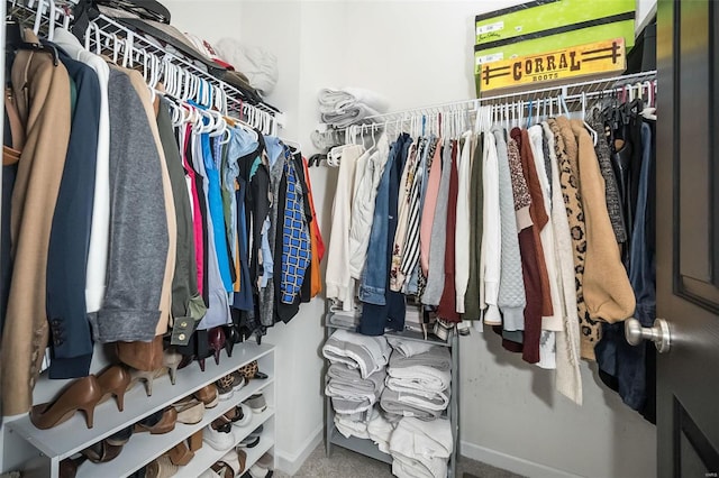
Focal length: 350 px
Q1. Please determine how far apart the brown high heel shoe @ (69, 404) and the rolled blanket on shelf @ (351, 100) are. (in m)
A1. 1.4 m

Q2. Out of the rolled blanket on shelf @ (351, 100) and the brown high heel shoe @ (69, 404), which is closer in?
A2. the brown high heel shoe

